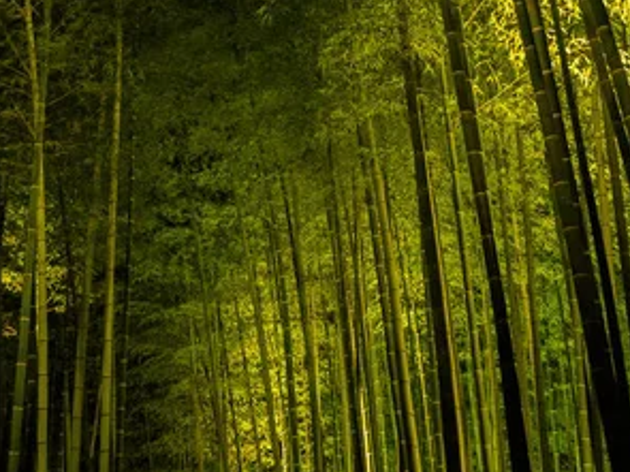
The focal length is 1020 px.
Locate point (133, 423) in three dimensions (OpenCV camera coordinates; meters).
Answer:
(-2.31, 2.39, 12.97)

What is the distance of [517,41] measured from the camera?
18.3ft

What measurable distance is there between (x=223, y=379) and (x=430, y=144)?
3.67m

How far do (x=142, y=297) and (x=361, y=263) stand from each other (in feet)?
13.6

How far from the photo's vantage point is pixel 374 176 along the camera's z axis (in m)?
6.17

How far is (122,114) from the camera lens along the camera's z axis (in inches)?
279

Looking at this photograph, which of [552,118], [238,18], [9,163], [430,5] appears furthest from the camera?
[238,18]

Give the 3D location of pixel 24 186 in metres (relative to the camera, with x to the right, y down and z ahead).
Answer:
(-2.18, -0.37, 7.53)

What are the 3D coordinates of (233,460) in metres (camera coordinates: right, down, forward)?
(-0.87, 2.39, 10.99)

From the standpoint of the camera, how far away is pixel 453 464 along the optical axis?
13.8 feet

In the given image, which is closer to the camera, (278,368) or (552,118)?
(552,118)

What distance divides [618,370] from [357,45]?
278 cm

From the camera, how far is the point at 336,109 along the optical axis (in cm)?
632

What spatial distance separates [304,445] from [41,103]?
5559mm

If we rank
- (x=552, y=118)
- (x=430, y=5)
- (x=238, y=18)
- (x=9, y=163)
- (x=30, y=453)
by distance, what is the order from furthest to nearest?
(x=30, y=453) > (x=238, y=18) > (x=9, y=163) > (x=430, y=5) > (x=552, y=118)

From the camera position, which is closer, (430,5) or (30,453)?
(430,5)

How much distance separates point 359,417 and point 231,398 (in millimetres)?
2859

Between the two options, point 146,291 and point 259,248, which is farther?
point 146,291

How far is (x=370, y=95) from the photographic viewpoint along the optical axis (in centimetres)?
591

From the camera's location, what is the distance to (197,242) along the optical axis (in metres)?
9.10

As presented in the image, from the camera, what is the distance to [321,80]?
23.6 feet

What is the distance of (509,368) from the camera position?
358 centimetres

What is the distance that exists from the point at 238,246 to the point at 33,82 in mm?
3872
